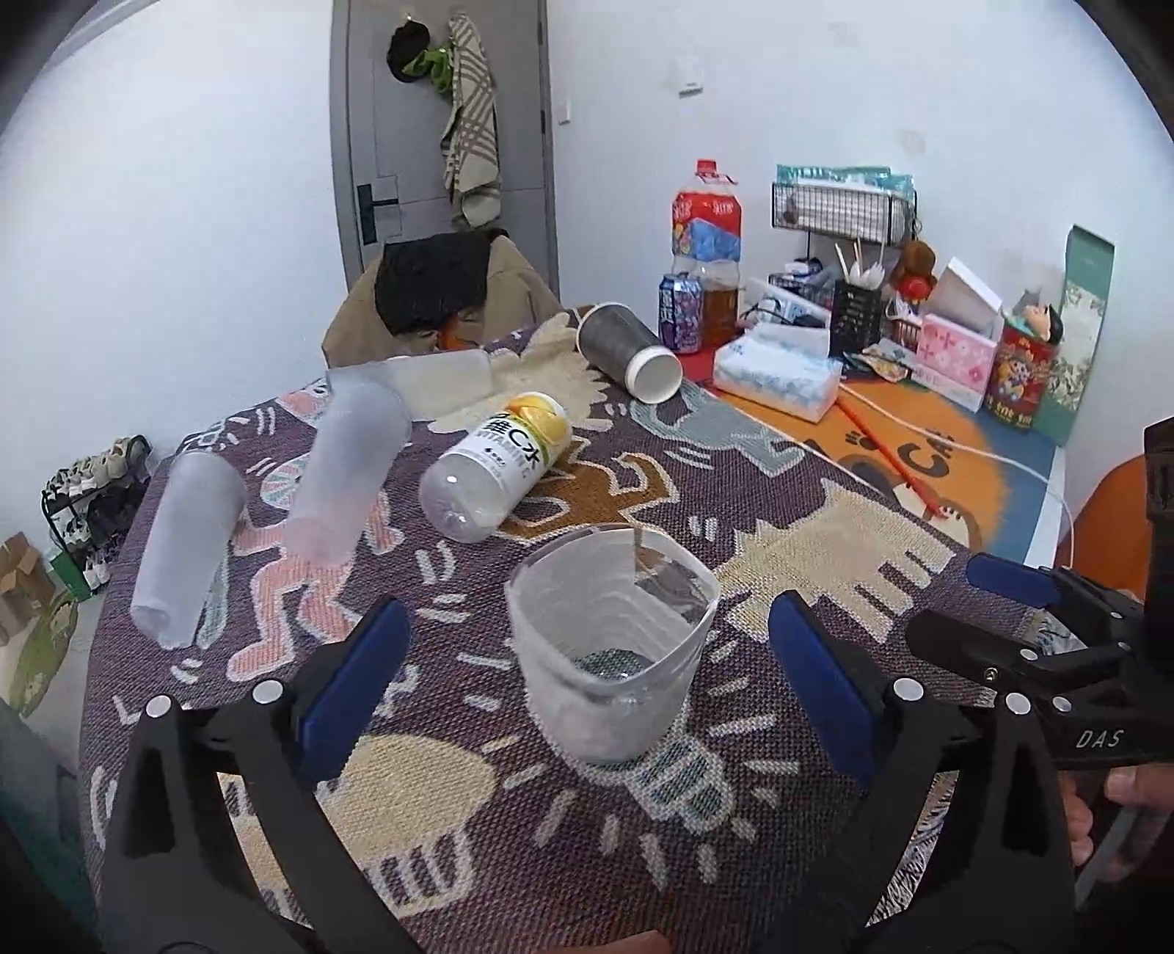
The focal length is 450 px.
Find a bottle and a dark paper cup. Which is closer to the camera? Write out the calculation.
Bottle: at (478, 481), depth ≈ 29.2 cm
Dark paper cup: at (613, 339), depth ≈ 49.7 cm
Compare the depths: 29.2 < 49.7
Answer: bottle
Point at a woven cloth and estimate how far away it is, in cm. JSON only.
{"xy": [495, 842], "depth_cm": 14.6}
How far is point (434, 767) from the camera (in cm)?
17.6
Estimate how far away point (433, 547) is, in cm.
30.9
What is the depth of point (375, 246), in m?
1.417
